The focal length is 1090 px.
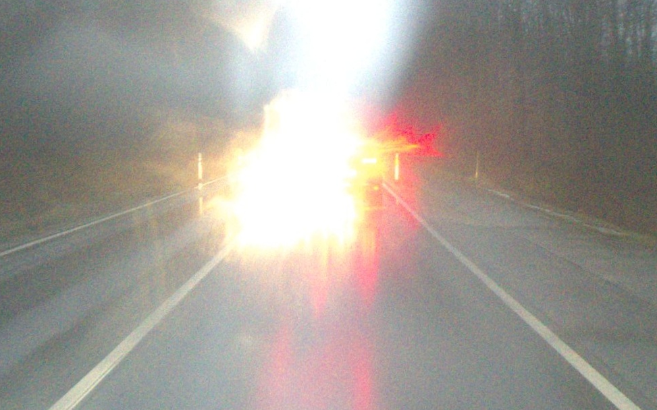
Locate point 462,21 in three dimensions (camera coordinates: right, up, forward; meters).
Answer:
(7.65, 9.92, 61.42)

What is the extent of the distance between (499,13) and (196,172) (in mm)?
17925

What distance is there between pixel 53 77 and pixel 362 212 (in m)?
19.0

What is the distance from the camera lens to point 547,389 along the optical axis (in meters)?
6.93

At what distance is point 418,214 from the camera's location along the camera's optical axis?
24.0 meters

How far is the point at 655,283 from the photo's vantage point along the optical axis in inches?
528

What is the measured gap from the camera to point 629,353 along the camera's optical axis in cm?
809

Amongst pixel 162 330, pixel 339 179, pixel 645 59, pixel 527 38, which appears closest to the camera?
pixel 162 330

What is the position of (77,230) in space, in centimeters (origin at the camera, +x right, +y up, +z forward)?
(-473, -46, 2085)

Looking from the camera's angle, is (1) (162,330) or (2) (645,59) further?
(2) (645,59)

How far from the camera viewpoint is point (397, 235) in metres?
23.9

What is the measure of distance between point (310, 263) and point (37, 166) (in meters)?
15.4

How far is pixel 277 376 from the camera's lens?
7355 mm

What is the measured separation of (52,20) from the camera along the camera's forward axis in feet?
146

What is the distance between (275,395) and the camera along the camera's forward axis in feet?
22.3

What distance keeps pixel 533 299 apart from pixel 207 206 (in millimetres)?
36170

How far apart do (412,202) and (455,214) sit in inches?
39.0

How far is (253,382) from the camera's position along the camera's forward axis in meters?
7.12

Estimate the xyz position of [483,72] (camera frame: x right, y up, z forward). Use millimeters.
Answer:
(8808, 7176, 61480)

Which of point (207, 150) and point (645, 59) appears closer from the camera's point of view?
point (645, 59)

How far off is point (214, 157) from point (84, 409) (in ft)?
130

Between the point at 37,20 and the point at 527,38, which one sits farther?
the point at 527,38

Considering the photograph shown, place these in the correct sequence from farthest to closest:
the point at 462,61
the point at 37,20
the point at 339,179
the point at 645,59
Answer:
1. the point at 462,61
2. the point at 37,20
3. the point at 645,59
4. the point at 339,179
